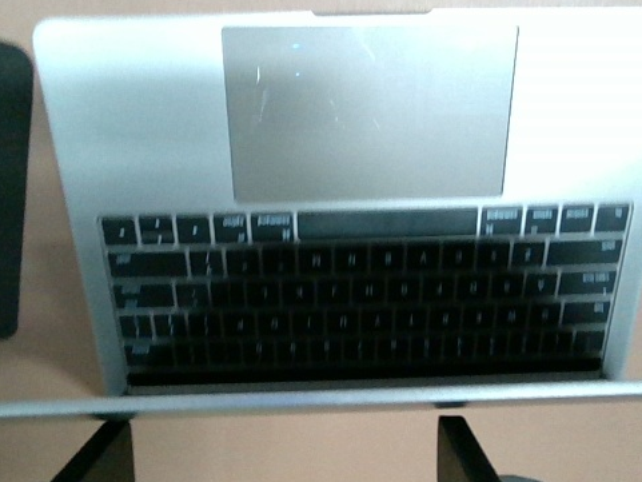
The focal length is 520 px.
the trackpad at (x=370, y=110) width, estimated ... 8.5 cm
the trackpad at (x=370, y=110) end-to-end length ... 13.5 cm
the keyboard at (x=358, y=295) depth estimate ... 27.9 cm
